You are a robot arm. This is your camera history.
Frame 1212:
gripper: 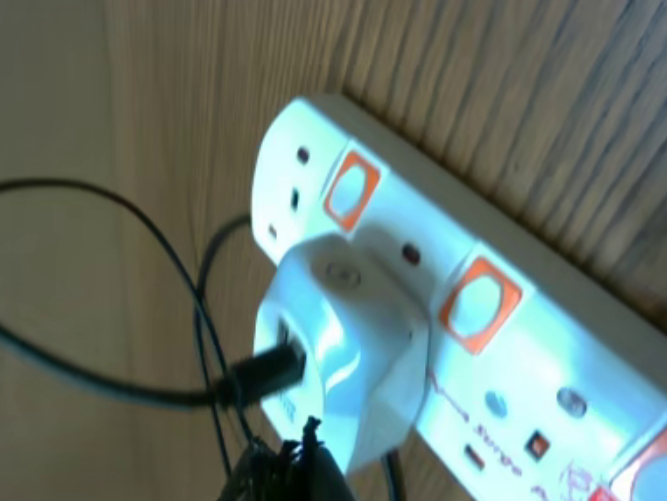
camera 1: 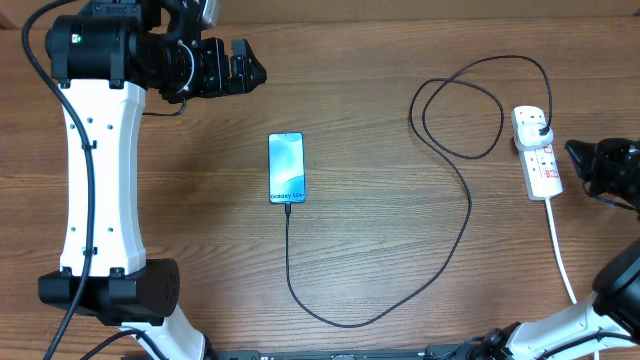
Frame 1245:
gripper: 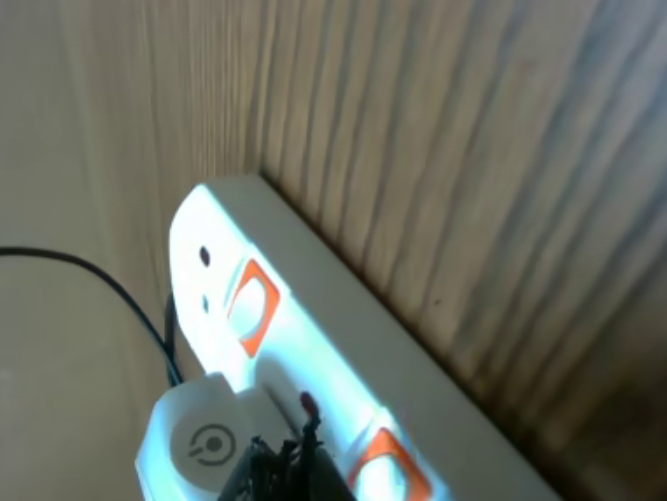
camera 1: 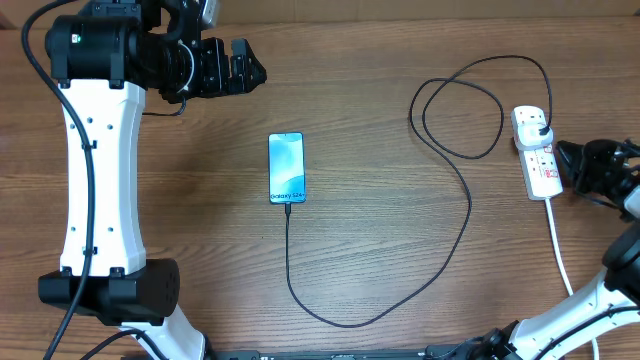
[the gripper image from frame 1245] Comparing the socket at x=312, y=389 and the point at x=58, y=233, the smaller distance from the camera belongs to the socket at x=312, y=389.
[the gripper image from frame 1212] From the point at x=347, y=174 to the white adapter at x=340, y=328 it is 58mm.
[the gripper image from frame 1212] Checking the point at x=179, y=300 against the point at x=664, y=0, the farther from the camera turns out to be the point at x=179, y=300.
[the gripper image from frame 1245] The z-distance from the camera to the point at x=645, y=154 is 75mm.
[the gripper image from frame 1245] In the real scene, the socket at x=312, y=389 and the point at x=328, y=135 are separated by 58mm, point to point.
